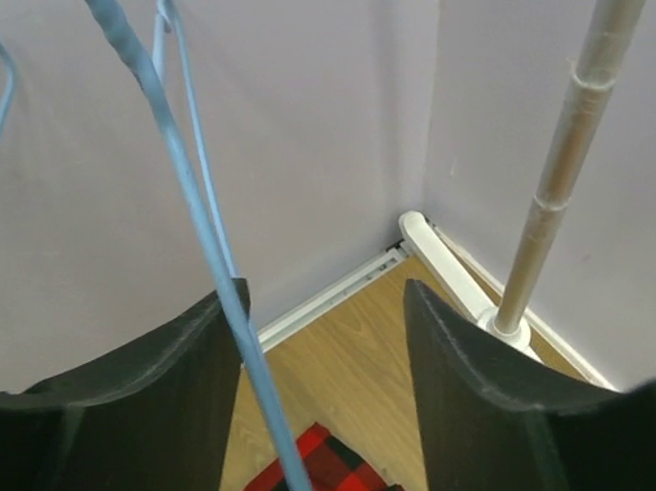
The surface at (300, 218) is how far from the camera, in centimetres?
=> 52
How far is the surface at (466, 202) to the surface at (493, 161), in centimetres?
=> 9
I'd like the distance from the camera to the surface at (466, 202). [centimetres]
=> 57
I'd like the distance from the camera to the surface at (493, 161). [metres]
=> 0.49
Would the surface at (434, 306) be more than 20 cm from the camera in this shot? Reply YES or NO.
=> NO
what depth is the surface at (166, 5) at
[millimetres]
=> 299
